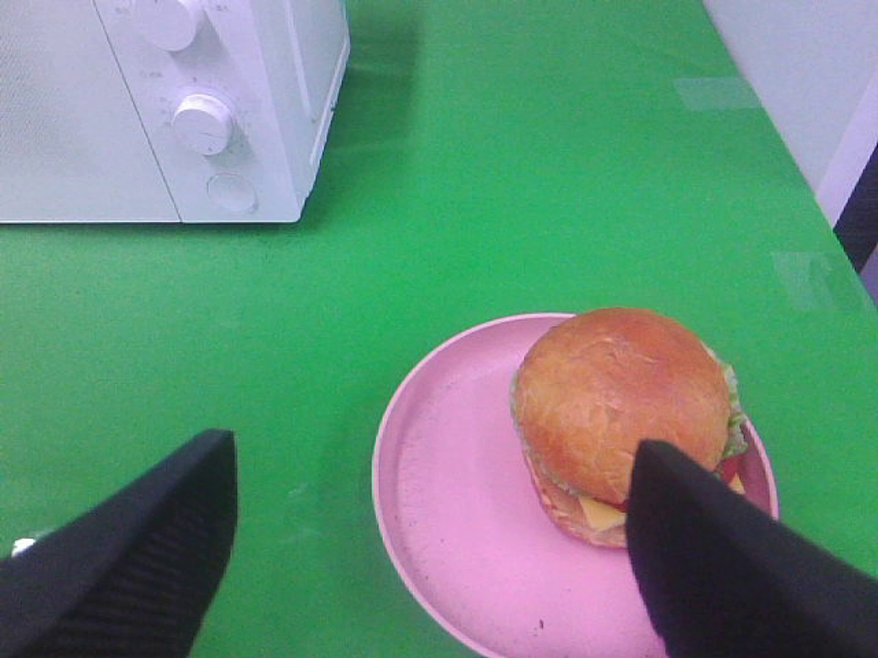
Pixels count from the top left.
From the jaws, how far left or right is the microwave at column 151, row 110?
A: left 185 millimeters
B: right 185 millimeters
A
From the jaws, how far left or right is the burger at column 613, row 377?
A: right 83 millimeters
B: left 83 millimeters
A
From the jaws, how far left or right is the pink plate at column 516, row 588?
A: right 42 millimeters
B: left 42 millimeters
A
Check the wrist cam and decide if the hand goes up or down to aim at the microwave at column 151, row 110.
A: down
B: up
B
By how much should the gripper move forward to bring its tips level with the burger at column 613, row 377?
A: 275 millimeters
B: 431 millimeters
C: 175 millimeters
C
